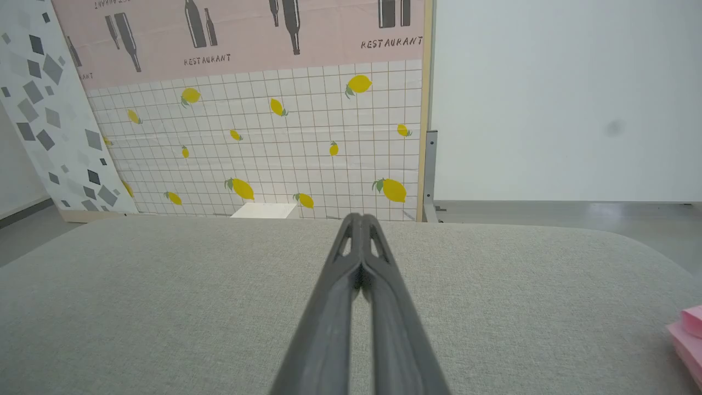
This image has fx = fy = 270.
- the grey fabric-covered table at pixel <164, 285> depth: 344 mm
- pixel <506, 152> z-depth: 993 mm
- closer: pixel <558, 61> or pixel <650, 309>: pixel <650, 309>
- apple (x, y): apple not found
